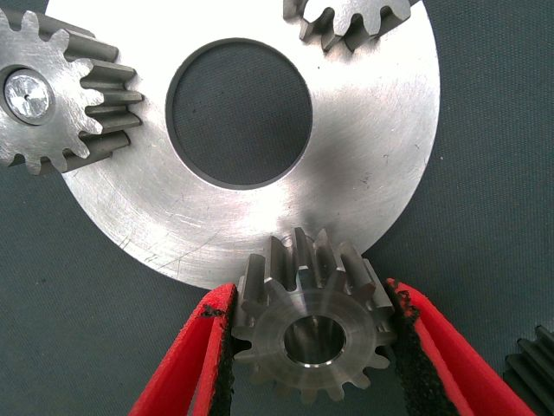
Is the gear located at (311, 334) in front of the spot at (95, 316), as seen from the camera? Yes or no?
Yes.
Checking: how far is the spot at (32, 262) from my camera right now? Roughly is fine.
About 5 in from the camera.
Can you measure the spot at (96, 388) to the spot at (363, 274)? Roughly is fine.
Approximately 6 in.
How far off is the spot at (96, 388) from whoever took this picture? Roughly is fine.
It's 6 in away.
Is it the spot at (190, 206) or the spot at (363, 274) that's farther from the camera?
It's the spot at (190, 206).
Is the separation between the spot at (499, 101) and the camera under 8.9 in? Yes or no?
Yes.
